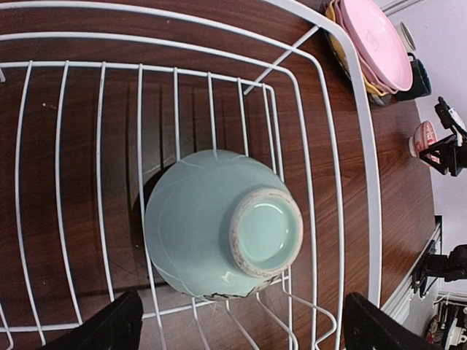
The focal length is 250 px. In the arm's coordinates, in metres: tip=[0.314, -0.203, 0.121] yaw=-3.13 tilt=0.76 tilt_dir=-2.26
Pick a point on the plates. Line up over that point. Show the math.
Plates: pixel (372, 44)
Spot straight below the gripper: (196, 280)
Gap right in the picture ≈ 0.294 m
Gap up in the picture ≈ 0.321 m
Picture right, in the arm's axes = (cos(yaw), sin(yaw)) = (cos(-3.13), sin(-3.13)) = (-1.000, -0.012)
Picture up, in the arm's axes = (-sin(yaw), cos(yaw)) = (0.012, -1.000)
Move = gap right * picture right + gap up * picture up = 0.294 * (-1.000, -0.012) + 0.321 * (0.012, -1.000) = (-0.290, -0.325) m
Target = tip + move = (0.314, -0.203) + (-0.290, -0.325) = (0.024, -0.528) m
Distance to move = sqrt((-0.290)^2 + (-0.325)^2) = 0.436 m
Lined up to begin with (within 0.02 m)? 0.436 >= 0.02, so no
